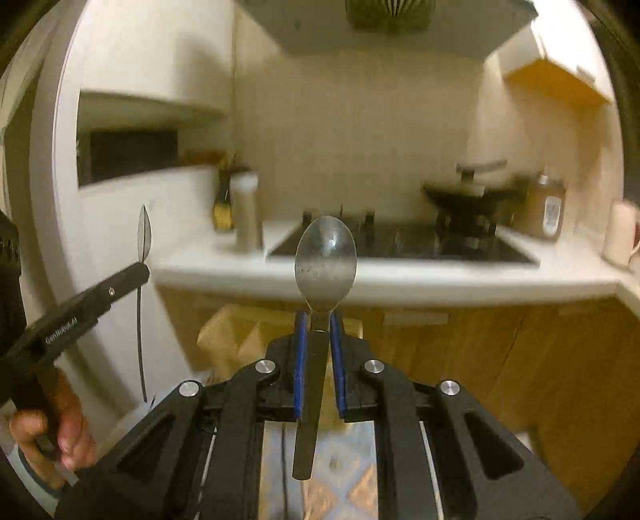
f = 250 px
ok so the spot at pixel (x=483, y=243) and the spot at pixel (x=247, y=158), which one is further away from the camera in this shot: The spot at pixel (x=247, y=158)
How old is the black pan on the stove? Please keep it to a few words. Can't tell from the photo
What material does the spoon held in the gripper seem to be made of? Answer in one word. Metal
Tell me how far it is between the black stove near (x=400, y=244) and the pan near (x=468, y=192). 0.237 metres
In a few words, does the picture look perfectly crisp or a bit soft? A bit soft and hazy
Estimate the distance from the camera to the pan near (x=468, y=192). 0.541 metres
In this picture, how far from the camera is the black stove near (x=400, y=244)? 0.624 metres
